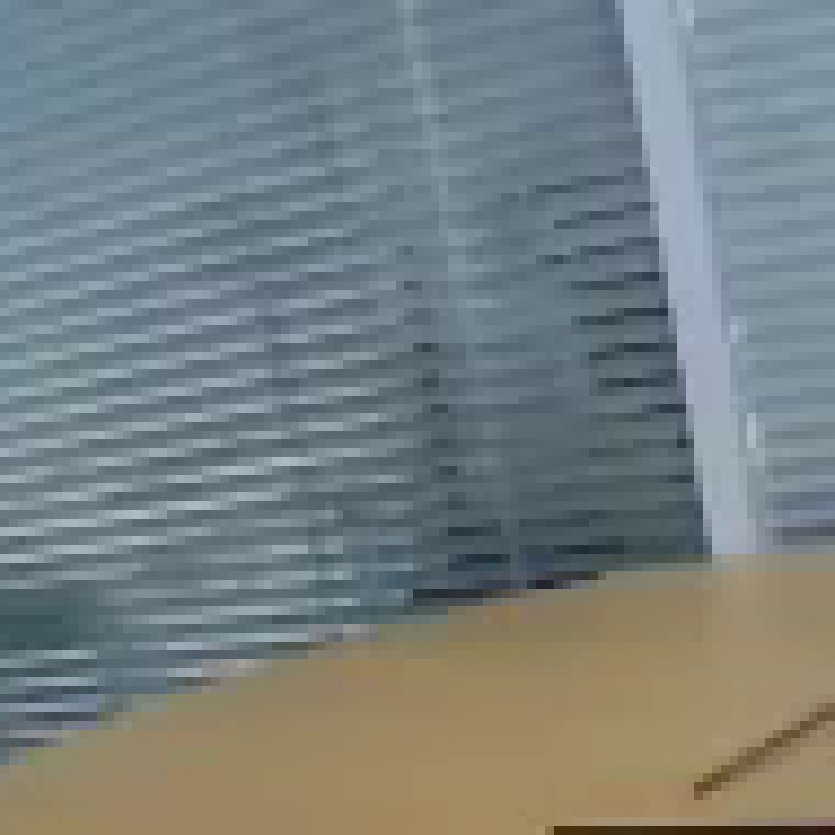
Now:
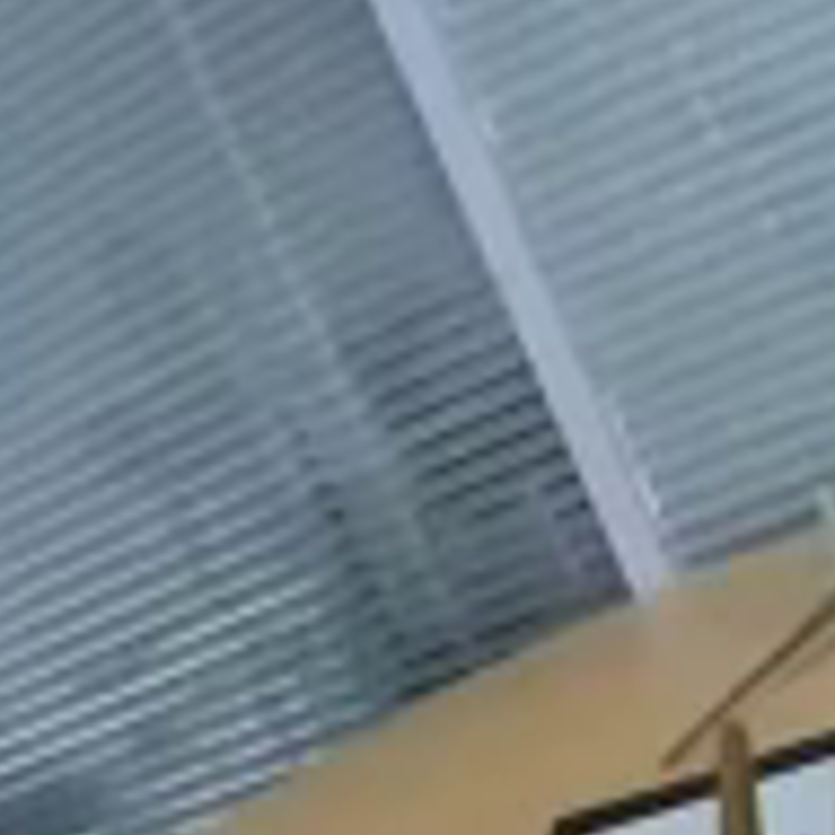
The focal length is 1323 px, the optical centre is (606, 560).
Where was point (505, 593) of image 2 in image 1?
[580, 513]
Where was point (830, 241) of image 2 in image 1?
out of view
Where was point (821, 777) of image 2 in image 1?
out of view
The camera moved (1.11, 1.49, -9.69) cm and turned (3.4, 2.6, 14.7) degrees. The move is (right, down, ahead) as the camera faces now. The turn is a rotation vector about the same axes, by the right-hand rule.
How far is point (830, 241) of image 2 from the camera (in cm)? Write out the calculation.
In image 1: out of view, so can't triangulate
Estimated depth ≈ 92.9 cm
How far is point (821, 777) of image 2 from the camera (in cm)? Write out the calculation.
In image 1: out of view, so can't triangulate
Estimated depth ≈ 53.8 cm
